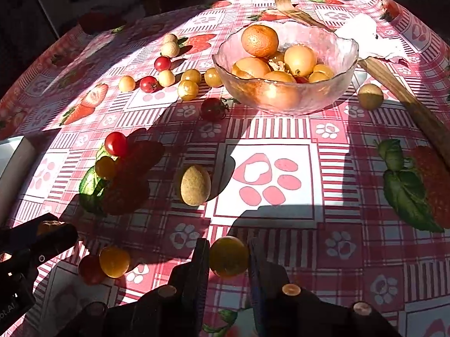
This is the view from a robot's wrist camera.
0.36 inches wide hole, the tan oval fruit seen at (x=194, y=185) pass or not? no
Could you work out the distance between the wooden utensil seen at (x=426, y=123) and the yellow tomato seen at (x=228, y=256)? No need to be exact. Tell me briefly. About 8 inches apart.
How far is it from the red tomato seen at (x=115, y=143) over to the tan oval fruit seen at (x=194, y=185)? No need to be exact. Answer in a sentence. The distance is about 4 inches.
